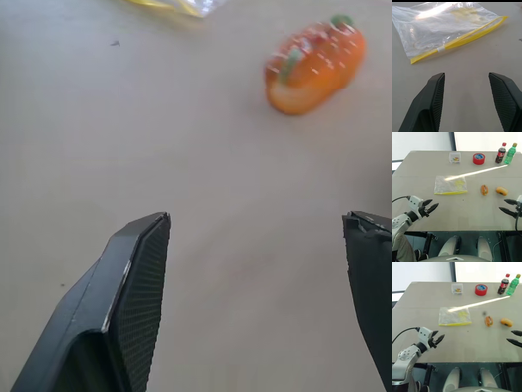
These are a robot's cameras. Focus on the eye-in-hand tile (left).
**Question:** Looking at the striped snack located at (313, 62), how wide is it?
**Answer:** ~4.3 centimetres

**Question:** Could you estimate how far the striped snack located at (313, 62) is from the camera?
**Answer:** ~19.6 centimetres

**Question:** What is the maximum extent of the striped snack located at (313, 62)?
**Answer:** ~7.3 centimetres

